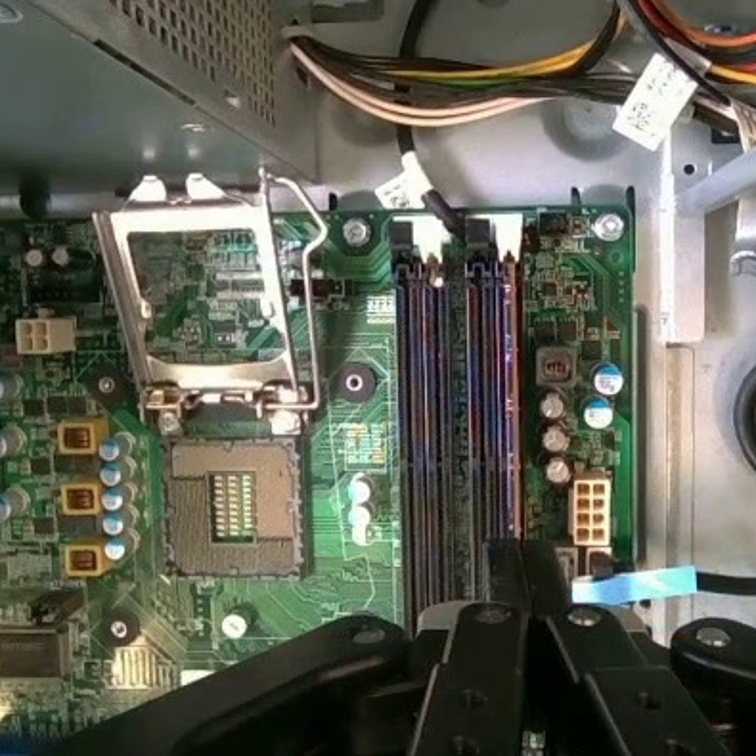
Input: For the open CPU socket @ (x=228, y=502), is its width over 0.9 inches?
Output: Yes.
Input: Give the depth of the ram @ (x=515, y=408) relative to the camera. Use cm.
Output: 20.8 centimetres.
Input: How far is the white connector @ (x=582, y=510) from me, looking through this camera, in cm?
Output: 21.0 centimetres.
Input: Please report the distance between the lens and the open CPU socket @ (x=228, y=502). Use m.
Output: 0.224 metres.
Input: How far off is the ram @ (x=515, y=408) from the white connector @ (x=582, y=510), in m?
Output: 0.034 metres.
